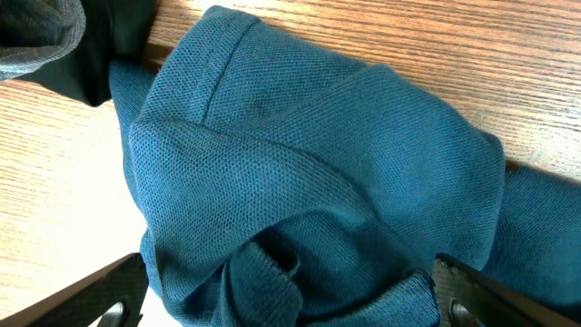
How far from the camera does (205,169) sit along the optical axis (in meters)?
0.092

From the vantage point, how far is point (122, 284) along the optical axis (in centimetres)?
8.2

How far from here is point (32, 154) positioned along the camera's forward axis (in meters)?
0.171

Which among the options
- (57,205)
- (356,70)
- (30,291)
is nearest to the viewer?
(356,70)

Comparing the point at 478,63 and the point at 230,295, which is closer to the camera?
the point at 230,295

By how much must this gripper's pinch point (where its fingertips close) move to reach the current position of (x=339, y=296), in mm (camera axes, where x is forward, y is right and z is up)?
(15, 19, -16)

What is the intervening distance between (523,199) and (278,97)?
123mm

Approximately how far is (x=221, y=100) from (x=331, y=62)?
0.150 feet

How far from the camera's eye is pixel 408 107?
115 millimetres

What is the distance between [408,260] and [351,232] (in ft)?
0.095

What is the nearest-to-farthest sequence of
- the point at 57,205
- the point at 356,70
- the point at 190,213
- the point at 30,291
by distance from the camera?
1. the point at 190,213
2. the point at 356,70
3. the point at 57,205
4. the point at 30,291

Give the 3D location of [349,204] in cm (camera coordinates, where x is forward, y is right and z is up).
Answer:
(10.4, 2.0, -1.4)

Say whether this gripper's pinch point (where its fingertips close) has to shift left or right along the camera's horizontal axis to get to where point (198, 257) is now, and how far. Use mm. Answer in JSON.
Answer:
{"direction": "left", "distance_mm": 29}

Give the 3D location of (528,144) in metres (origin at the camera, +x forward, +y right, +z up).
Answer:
(0.138, 0.113, 0.009)

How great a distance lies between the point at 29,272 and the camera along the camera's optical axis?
0.209 meters

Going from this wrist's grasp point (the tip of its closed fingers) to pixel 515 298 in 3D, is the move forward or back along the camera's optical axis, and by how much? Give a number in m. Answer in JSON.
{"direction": "back", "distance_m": 0.030}

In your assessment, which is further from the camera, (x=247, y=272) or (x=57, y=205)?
(x=57, y=205)

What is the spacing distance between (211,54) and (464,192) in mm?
115

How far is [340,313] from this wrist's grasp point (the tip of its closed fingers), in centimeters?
3.3

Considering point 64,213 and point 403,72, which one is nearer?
point 403,72

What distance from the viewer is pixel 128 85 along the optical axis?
13.2 centimetres

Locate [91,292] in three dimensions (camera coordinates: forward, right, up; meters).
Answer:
(0.070, -0.048, -0.031)

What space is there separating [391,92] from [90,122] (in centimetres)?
15.5

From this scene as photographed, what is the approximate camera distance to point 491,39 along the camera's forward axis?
12.4 centimetres

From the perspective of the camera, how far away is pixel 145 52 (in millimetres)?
142

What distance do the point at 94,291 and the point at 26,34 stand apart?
7.9 cm

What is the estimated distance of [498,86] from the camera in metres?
0.130
